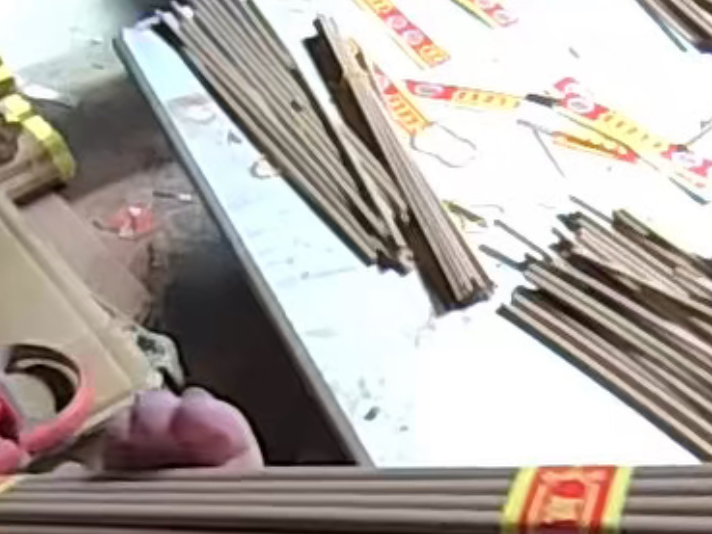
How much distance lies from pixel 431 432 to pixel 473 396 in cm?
2.9

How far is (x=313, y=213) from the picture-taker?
2.300ft

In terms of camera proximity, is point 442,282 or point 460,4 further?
point 460,4

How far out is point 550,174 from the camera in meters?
0.684

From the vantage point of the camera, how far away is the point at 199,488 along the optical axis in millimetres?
303

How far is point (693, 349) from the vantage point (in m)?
0.553

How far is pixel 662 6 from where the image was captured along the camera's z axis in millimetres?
785

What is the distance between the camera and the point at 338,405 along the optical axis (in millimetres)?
590

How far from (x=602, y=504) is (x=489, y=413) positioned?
34.4 centimetres

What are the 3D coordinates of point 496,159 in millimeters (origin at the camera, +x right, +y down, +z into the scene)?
(87, -67, 705)

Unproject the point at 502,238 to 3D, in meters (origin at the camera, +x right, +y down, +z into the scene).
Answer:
(0.083, -0.016, 0.646)

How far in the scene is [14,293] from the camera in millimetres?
750

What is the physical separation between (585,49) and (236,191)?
0.255m

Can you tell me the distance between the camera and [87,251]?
1.352m

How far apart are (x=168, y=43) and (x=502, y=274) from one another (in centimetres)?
36.6

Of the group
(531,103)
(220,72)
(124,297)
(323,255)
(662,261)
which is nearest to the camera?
(662,261)

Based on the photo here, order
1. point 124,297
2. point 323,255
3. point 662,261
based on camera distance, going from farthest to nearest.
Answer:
point 124,297 > point 323,255 > point 662,261

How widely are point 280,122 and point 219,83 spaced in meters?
0.072

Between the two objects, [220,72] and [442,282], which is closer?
[442,282]

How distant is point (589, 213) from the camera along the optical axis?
63.8 cm

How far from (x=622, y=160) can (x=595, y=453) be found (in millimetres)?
217

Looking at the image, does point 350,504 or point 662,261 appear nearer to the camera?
point 350,504

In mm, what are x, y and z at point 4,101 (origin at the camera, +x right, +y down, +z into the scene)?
(-413, -202, 1462)
